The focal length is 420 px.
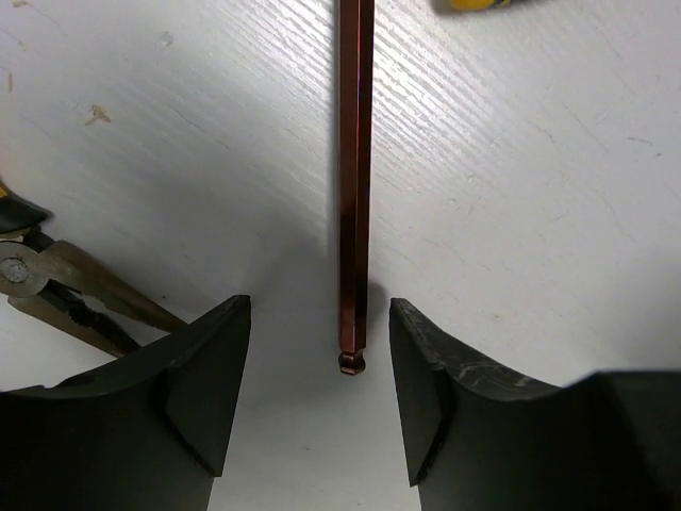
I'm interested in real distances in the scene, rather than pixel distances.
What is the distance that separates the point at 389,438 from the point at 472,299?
0.072 m

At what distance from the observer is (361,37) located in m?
0.121

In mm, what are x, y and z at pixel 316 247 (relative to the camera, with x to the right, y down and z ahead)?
(-6, -4, 148)

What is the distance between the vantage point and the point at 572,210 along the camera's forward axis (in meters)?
0.157

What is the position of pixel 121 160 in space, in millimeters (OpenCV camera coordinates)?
(-66, -31, 129)

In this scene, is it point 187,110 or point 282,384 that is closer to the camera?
point 187,110

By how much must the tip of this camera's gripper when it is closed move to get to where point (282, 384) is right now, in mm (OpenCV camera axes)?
(-15, 33, 17)

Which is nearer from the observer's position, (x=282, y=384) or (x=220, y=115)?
(x=220, y=115)

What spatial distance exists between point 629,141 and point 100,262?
191 mm

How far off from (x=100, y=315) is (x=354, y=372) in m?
0.095

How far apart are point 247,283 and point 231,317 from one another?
27mm

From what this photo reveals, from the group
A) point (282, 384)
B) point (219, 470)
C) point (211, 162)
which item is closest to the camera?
point (219, 470)

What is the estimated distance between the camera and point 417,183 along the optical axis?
145 millimetres

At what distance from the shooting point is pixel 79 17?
0.376 ft

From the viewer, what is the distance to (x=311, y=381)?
0.550 ft

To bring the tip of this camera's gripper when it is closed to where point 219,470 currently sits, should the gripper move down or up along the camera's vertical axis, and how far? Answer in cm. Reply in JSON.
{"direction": "down", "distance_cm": 4.0}

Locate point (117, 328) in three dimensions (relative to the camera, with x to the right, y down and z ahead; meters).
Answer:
(-0.076, 0.024, 0.147)

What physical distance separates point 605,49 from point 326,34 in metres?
0.094

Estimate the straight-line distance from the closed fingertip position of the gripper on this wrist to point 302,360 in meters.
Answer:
0.027

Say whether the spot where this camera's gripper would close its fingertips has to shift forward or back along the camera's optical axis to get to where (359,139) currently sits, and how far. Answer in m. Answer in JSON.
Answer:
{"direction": "back", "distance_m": 0.019}

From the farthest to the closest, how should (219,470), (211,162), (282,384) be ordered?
(282,384), (211,162), (219,470)

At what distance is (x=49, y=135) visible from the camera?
0.407 feet

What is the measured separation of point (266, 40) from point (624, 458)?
0.128 m

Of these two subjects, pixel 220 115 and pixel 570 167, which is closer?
pixel 220 115

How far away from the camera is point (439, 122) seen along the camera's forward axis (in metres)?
0.139

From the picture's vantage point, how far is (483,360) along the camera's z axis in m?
0.088

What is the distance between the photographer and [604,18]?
5.28 inches
